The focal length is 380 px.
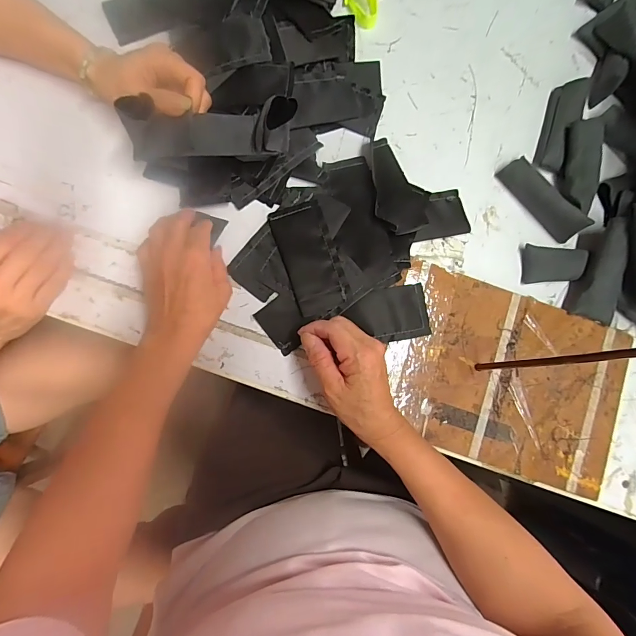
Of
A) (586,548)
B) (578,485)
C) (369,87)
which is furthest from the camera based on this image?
(586,548)

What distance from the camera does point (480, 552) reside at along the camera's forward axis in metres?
0.30

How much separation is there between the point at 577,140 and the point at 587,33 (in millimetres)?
167

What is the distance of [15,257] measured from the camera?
34.3cm

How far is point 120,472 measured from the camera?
0.27m

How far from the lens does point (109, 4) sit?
1.387 feet

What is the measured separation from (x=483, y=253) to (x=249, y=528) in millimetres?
379

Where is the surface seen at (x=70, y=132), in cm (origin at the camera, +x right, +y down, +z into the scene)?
(-26.1, -19.6, 39.6)

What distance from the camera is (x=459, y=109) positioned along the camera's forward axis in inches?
17.36

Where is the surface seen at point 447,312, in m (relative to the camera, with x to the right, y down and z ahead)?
(0.136, -0.006, 0.394)

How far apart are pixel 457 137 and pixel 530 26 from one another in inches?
7.11

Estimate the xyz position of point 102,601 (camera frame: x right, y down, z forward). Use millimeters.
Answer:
(-141, 186, 246)

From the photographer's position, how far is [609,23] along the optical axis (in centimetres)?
42.9

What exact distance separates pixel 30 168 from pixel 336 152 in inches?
12.65

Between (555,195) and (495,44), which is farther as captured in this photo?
(495,44)

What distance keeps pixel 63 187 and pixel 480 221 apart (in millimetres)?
448

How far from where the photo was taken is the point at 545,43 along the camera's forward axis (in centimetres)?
46.1

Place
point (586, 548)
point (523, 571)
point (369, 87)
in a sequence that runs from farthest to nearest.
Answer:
point (586, 548), point (369, 87), point (523, 571)

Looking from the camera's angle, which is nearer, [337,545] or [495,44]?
[337,545]

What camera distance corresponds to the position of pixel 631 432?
40.2cm

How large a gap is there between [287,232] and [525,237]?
0.27 meters

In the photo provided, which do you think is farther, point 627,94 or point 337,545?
point 627,94

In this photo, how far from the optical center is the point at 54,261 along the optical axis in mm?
366
